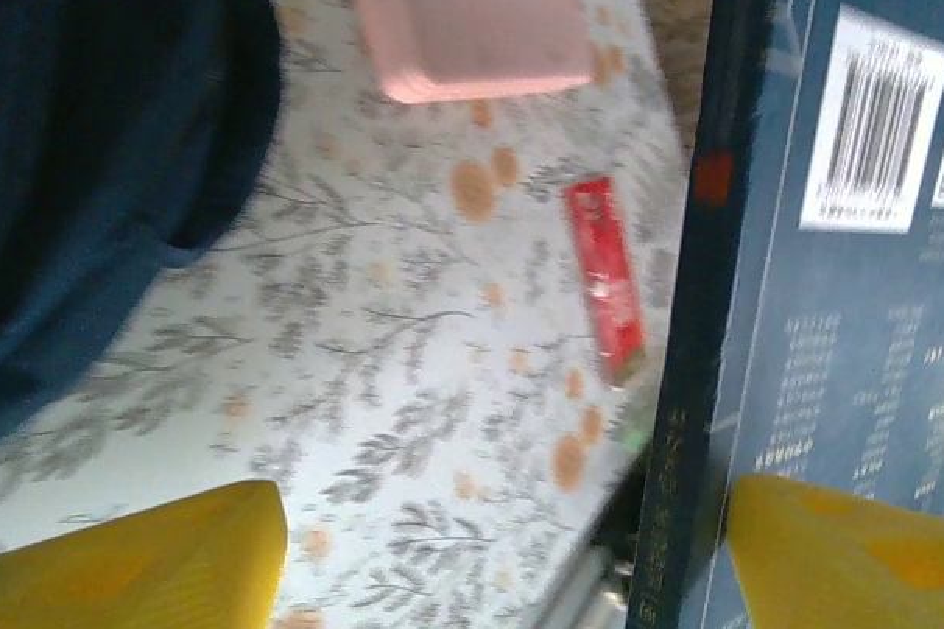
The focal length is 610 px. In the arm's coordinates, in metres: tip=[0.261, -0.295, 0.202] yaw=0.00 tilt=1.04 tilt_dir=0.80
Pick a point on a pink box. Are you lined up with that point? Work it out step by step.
Pink box: at (468, 14)
Spot straight below the gripper: (104, 456)
Error right in the picture ~ 0.148 m
Error up in the picture ~ 0.237 m
Picture right, in the arm's axes = (cos(yaw), sin(yaw)) = (cos(0.00), sin(0.00)) = (1.000, 0.000)
Picture up, in the arm's axes = (-sin(yaw), cos(yaw)) = (0.000, 1.000)
Move = error right * picture right + error up * picture up = 0.148 * (1.000, 0.000) + 0.237 * (0.000, 1.000) = (0.148, 0.237) m
Goal = tip + move = (0.261, -0.295) + (0.148, 0.237) = (0.409, -0.058) m
Distance to move = sqrt(0.148**2 + 0.237**2) = 0.279 m
Lined up (within 0.02 m)? 0.279 >= 0.02, so no
